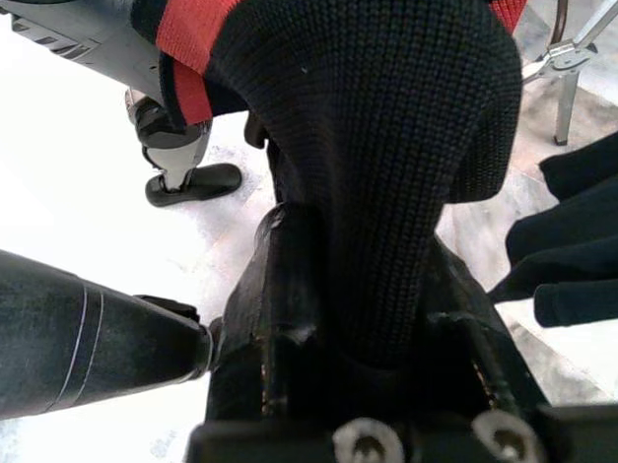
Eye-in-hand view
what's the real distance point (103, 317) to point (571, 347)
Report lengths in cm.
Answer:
Somewhere around 87.6cm.
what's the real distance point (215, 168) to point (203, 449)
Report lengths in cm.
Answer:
Somewhere around 74.2cm.
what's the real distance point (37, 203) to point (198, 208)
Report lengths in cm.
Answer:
Somewhere around 32.1cm.
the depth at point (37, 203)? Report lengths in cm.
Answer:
Approximately 77.8cm.
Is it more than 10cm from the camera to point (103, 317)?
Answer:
Yes
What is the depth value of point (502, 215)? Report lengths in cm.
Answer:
The camera is 87.7cm from point (502, 215).
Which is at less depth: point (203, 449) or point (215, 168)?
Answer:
Pretty sure it's point (203, 449).
